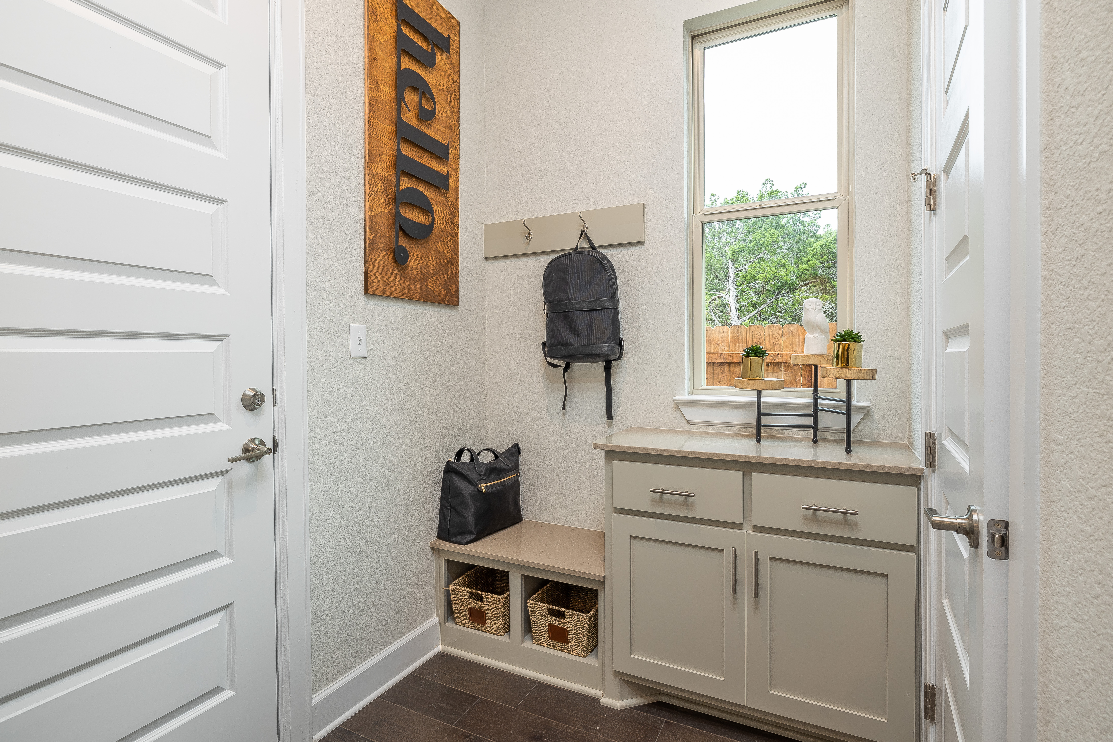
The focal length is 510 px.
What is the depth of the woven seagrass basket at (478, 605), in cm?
202.3
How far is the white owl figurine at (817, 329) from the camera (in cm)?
176.8
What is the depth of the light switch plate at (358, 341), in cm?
173.7
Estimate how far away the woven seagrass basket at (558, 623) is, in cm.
188.0
